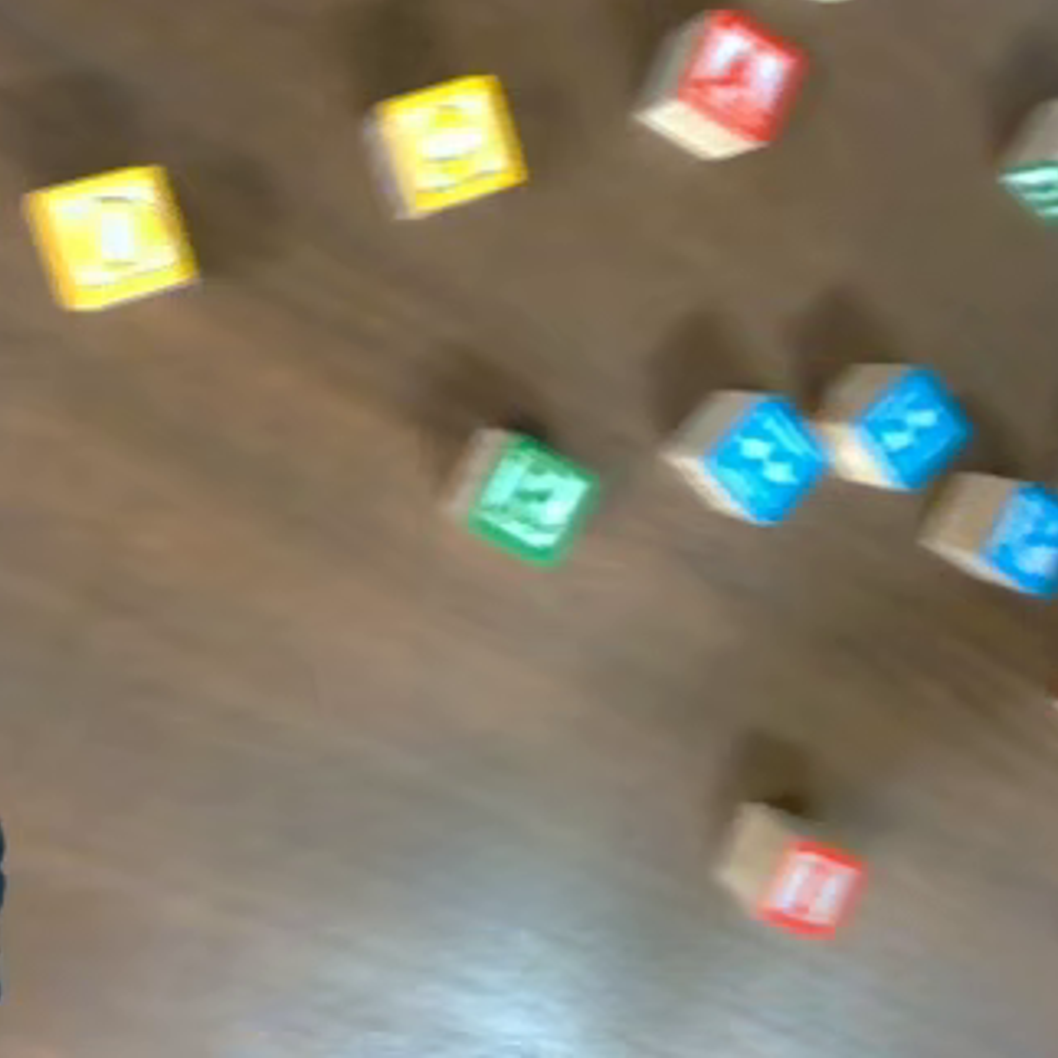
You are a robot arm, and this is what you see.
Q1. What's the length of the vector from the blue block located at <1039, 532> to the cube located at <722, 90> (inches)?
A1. It's about 7.2 in.

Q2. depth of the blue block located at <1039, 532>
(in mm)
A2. Close to 359 mm.

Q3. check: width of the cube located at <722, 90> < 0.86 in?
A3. no

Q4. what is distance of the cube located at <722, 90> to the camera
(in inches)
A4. Approximately 12.2 in.

